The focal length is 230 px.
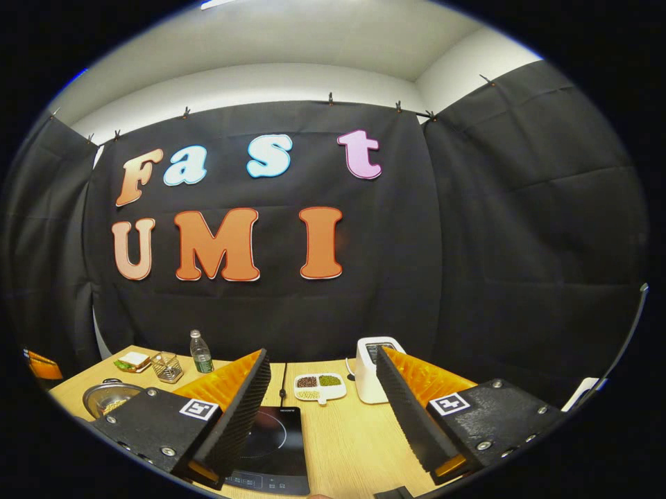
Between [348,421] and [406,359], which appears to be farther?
[348,421]

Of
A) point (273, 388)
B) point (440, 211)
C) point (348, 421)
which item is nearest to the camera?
point (348, 421)

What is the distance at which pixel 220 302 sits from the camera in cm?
72.3

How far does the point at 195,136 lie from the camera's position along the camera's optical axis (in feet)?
2.405

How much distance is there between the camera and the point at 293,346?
2.499ft

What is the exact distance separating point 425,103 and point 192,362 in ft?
6.644

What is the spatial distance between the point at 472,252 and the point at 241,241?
0.860 meters

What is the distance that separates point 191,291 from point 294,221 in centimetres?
50.0

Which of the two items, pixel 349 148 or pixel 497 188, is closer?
pixel 497 188

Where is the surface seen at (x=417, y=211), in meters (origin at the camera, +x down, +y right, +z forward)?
(-0.178, 0.352, 0.867)

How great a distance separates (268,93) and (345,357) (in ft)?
5.041

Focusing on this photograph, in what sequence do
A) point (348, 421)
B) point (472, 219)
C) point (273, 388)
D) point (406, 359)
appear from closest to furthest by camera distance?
point (406, 359) → point (348, 421) → point (273, 388) → point (472, 219)

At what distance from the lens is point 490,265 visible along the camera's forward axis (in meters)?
0.644

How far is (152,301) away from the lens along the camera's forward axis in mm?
664

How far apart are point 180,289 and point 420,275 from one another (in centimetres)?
94.9

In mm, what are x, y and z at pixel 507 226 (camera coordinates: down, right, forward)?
(-94, 602, 586)

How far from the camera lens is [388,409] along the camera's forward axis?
0.397m

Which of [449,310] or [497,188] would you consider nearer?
[497,188]

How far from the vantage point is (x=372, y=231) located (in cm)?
83.5

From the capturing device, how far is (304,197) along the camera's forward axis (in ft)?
2.637

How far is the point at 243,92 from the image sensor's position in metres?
0.892

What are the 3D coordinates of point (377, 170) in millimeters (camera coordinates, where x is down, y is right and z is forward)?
(-372, 189, 855)

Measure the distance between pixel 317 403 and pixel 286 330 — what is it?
1.179 feet
